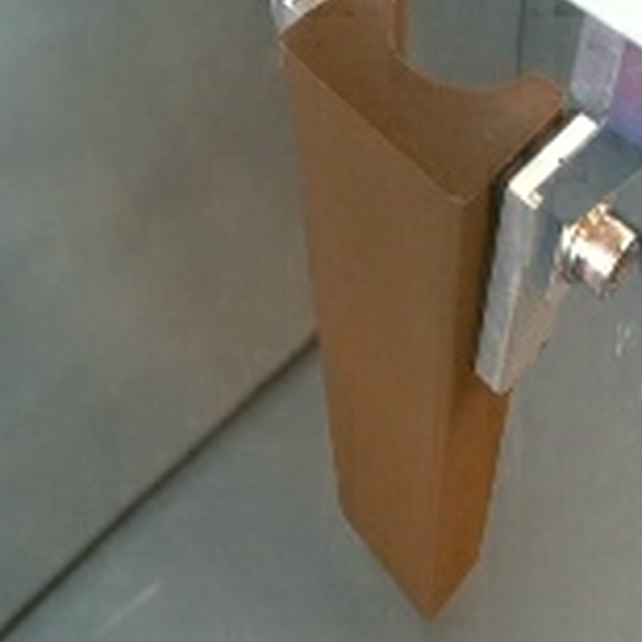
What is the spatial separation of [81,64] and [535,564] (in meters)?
0.243

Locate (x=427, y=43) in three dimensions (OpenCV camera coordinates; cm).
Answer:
(5.7, -11.1, 35.4)

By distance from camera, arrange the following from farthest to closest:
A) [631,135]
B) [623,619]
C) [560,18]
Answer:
[560,18] > [623,619] > [631,135]

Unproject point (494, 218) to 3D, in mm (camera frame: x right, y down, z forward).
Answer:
(30, -13, 111)

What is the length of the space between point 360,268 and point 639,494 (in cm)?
19.7

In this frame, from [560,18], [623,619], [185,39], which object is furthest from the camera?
[560,18]

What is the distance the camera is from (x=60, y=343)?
0.275 meters

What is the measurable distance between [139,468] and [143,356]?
37 millimetres

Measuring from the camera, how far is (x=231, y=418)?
1.012ft

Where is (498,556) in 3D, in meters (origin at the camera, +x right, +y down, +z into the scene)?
(0.075, 0.074, 0.265)

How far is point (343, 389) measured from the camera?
183 mm

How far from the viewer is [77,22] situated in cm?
28.1

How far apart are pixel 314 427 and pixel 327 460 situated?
0.049ft

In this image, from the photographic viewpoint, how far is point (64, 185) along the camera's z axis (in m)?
0.277

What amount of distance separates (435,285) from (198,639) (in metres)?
0.187

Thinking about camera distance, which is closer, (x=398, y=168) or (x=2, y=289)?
(x=398, y=168)

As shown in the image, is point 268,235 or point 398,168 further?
point 268,235

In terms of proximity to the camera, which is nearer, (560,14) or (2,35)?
(2,35)

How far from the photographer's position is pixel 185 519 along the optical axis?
28.8 cm

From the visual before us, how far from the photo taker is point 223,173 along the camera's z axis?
305mm

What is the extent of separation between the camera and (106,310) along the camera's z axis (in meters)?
0.283

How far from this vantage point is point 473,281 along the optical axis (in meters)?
0.117

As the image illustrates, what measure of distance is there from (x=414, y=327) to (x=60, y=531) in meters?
0.199
